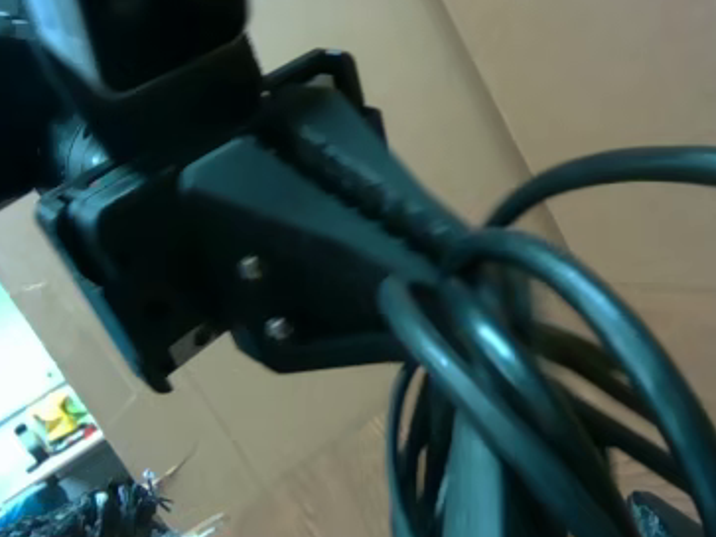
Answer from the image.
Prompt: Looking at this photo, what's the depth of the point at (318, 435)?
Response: 1.001 m

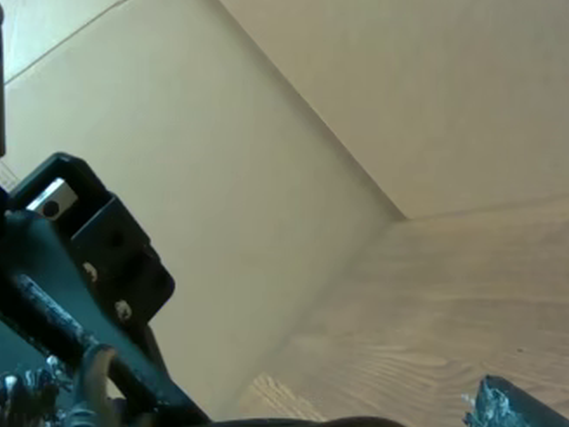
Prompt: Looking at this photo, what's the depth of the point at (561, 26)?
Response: 0.524 m

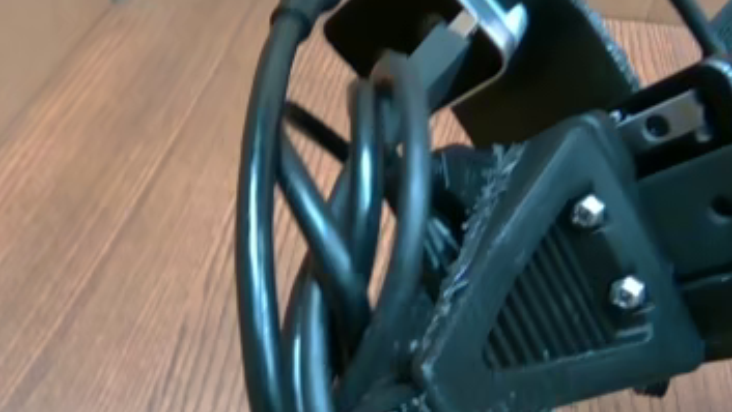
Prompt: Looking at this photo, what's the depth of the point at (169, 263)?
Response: 0.531 m

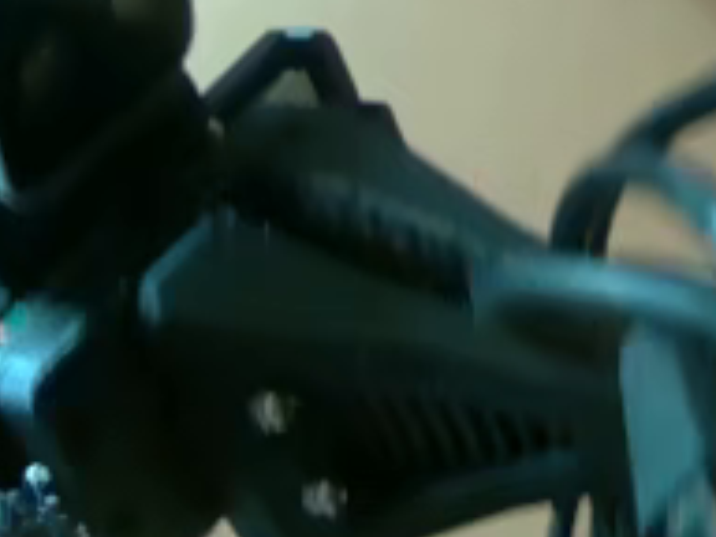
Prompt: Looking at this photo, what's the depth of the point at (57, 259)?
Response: 0.199 m

